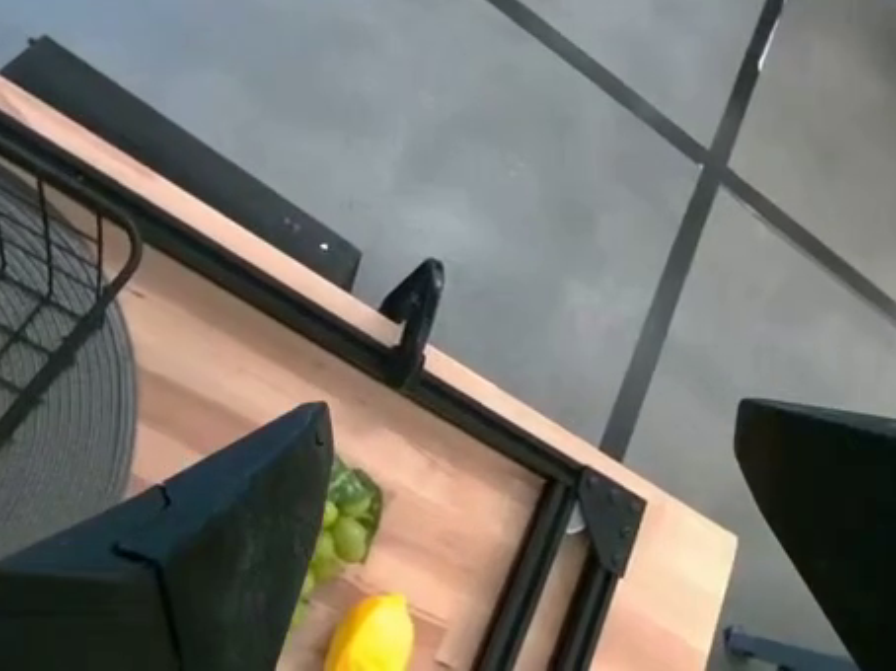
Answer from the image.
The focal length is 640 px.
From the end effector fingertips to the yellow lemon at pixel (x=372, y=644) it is 32.1 centimeters.
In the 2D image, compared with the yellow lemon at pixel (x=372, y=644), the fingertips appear higher.
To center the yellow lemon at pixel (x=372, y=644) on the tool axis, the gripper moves 7.3 centimeters left and 25.3 centimeters down.
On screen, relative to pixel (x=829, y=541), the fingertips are higher.
